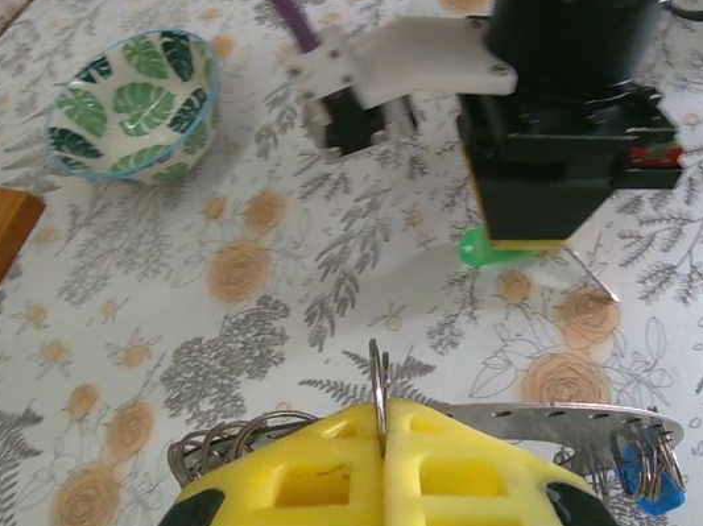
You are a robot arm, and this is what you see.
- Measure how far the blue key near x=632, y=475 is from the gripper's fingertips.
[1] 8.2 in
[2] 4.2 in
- [2]
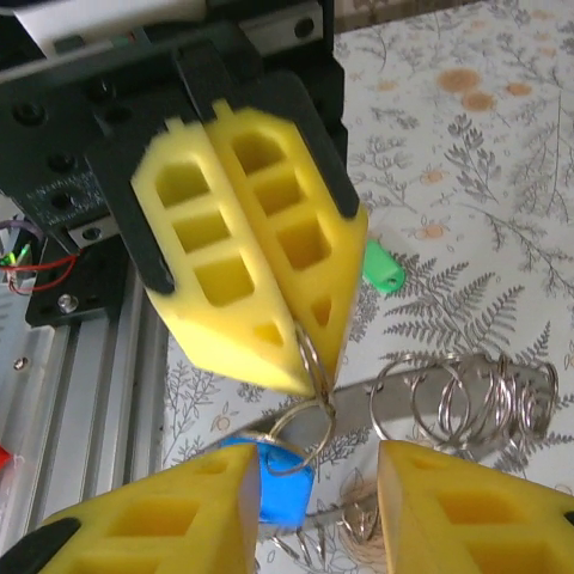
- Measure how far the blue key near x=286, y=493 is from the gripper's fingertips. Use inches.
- 1.0 in
